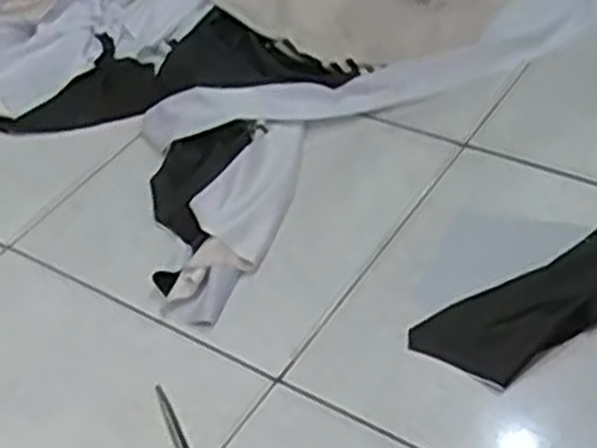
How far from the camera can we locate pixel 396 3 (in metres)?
1.31

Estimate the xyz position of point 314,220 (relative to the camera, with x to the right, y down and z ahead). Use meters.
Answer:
(0.019, -0.004, 1.009)

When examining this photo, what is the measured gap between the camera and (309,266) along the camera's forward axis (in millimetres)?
961

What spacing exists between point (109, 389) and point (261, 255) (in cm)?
21.6

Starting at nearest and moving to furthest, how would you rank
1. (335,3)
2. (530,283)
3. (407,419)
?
1. (407,419)
2. (530,283)
3. (335,3)

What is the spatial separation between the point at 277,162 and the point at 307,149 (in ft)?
0.15

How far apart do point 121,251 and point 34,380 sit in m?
0.18

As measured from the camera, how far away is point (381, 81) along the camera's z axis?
1135 mm

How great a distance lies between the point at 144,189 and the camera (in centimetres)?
106.7

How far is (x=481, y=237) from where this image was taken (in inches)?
37.84

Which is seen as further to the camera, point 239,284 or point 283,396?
point 239,284

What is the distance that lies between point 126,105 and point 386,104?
37.0cm

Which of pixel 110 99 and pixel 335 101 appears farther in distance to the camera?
pixel 110 99

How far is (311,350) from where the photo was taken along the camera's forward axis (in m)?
0.85

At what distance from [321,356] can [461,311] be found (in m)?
0.15

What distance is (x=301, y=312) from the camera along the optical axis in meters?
0.92

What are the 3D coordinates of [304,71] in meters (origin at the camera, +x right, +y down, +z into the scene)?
(0.009, -0.211, 1.212)

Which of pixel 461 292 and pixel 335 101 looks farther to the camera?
pixel 335 101

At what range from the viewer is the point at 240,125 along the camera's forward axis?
110.0 cm

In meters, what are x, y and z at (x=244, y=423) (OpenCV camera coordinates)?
(-0.049, 0.179, 0.790)

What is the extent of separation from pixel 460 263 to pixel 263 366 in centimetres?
23.7

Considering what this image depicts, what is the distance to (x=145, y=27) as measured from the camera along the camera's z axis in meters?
1.34

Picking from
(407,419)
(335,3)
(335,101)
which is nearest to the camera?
(407,419)
